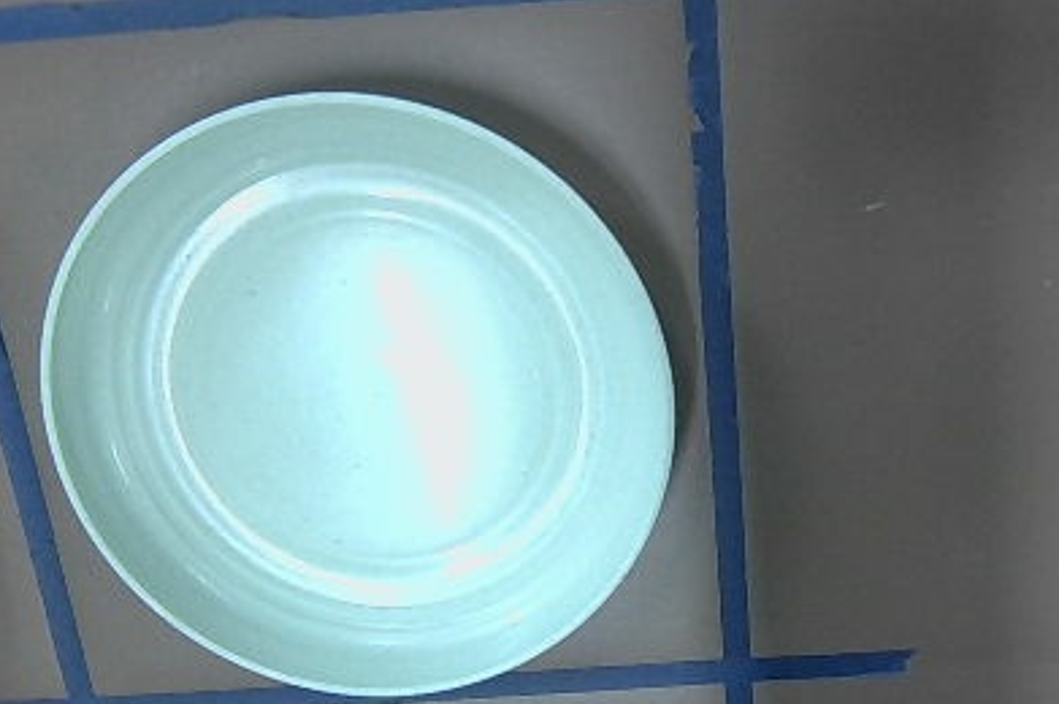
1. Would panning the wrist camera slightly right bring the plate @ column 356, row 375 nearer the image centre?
no
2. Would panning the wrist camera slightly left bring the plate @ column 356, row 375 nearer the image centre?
yes
